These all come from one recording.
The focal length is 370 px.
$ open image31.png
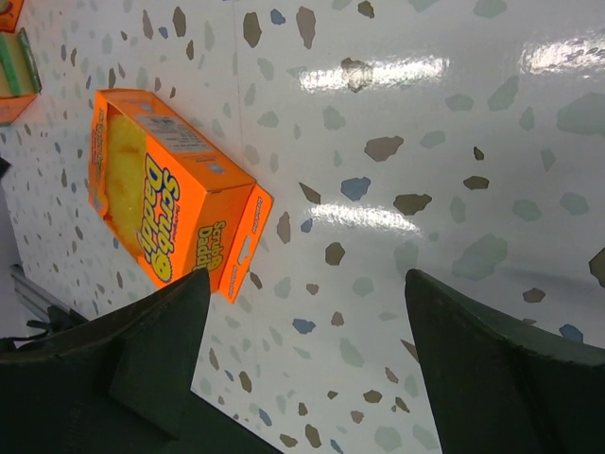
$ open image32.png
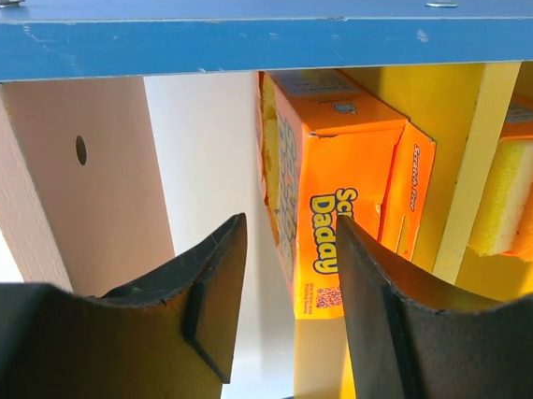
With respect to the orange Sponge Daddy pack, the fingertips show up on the left side of the frame.
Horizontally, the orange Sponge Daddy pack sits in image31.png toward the left.
